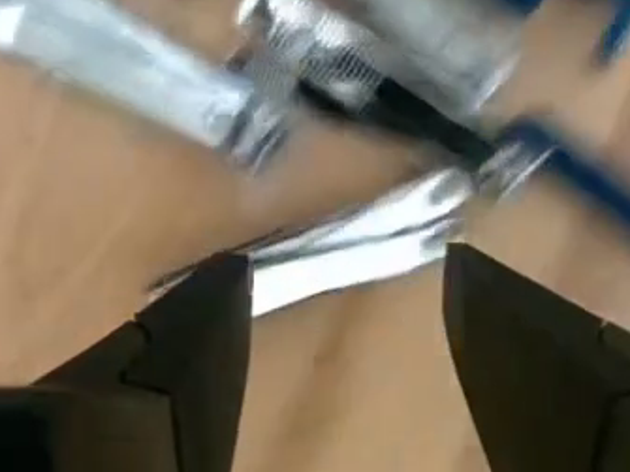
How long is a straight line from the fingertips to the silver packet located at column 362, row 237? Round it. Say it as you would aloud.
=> four centimetres
